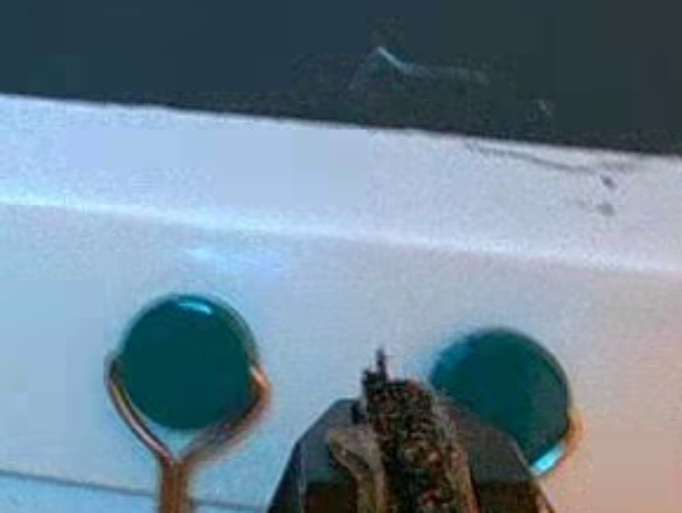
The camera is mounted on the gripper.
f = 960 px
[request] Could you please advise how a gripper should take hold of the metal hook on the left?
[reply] Close the jaws gently around its metal stem, keeping clear of the round part at the top.
[request] From the camera, how far is the white hook rail at (12, 201) (cm)? Roughly is fine.
[reply] 13
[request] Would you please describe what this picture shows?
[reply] A close-up, slightly blurry view shows a white rail-like surface with two round teal pieces, the left one framed by a coppery metal loop, a dark gripper with a rough tip at the bottom, and a dark area above.
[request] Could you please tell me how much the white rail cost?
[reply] I'm sorry, but I can't tell its price from a photo.
